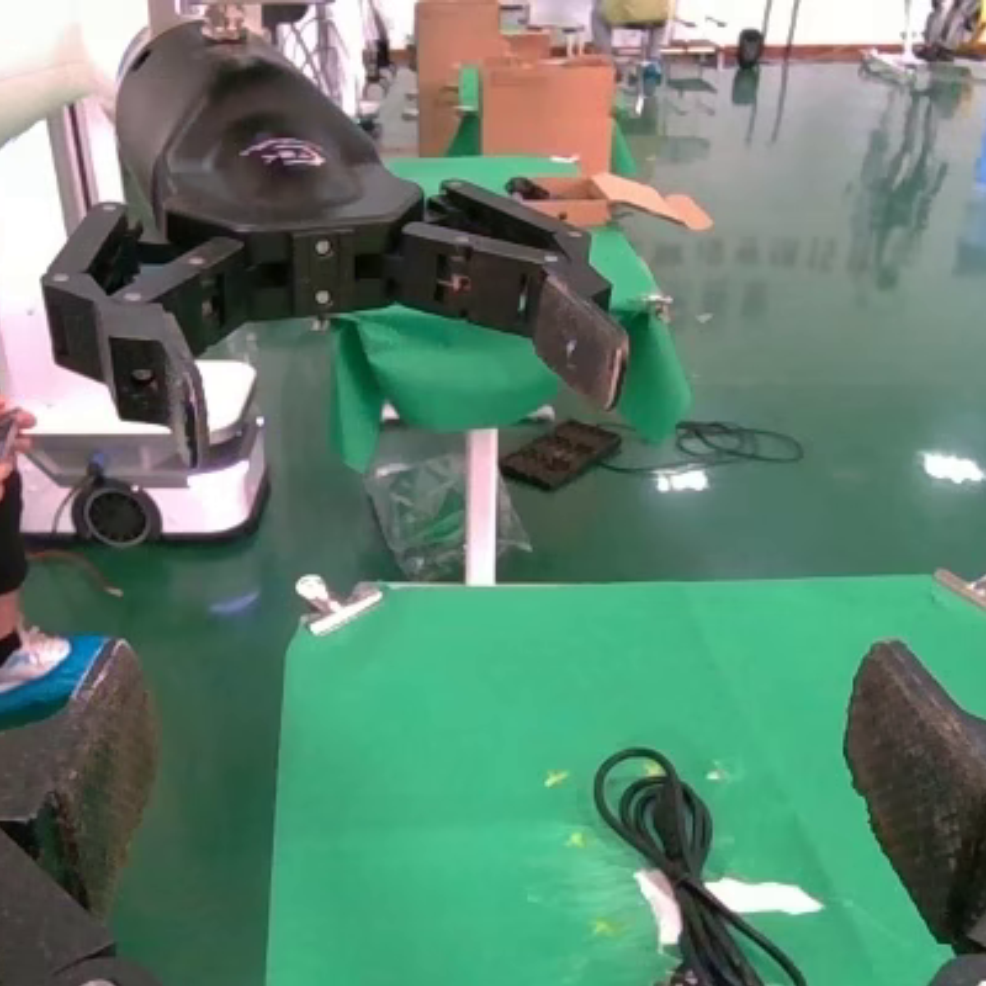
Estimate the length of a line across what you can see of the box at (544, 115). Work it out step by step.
Actual span: about 42.2 cm
Edges: (484, 115), (612, 115)
Span in the image = 612 - 484 = 128 px
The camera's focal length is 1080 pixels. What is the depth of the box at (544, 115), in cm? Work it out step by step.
Depth = focal length * actual span / span in the image = 1080 * 42.2 / 128 = 356.1 cm
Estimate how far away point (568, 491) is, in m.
2.595
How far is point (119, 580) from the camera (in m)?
2.390
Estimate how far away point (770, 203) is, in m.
4.426
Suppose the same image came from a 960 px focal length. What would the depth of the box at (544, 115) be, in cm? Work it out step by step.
Depth = focal length * actual span / span in the image = 960 * 42.2 / 128 = 316.5 cm
